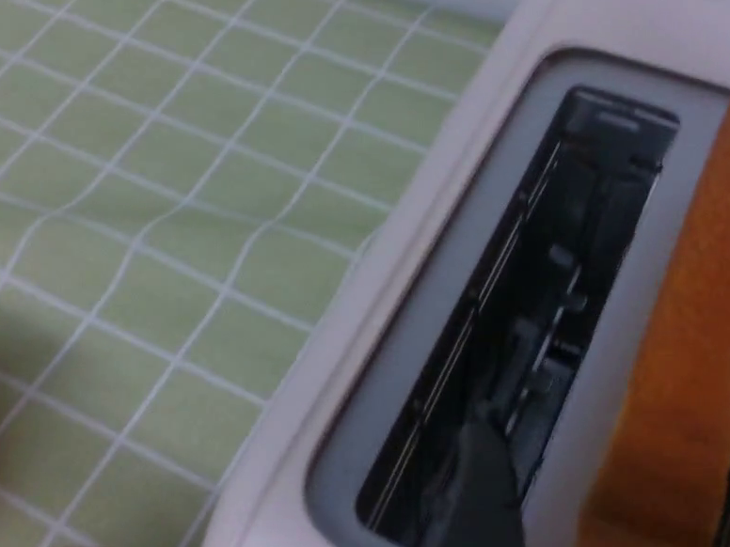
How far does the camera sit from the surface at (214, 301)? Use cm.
40.7 cm.
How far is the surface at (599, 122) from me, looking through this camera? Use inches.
9.3 in.
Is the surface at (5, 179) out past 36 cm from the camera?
Yes.
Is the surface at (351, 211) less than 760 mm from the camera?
Yes.
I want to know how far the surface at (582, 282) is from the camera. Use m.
0.214 m.
